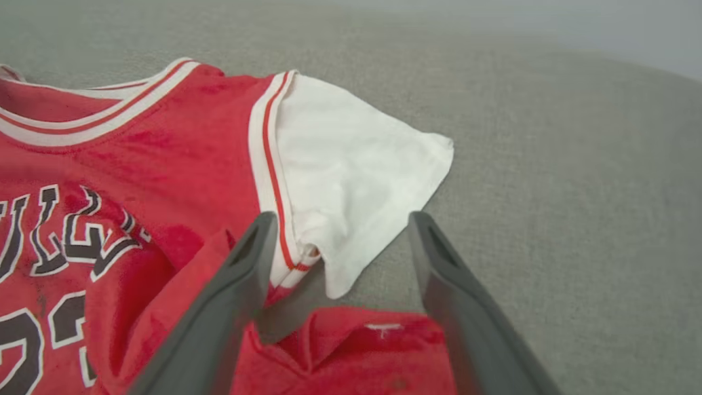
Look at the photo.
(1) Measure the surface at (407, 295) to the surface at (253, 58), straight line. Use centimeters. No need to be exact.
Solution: ~21 cm
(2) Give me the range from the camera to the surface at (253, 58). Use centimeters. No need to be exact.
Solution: Approximately 26 cm.
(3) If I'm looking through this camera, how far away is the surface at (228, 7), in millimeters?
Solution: Estimated at 300 mm.
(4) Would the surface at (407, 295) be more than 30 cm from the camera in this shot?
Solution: no
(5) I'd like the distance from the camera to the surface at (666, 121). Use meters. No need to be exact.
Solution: Close to 0.27 m.
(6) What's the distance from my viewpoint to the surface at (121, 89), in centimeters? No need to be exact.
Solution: I'd say 23 cm.
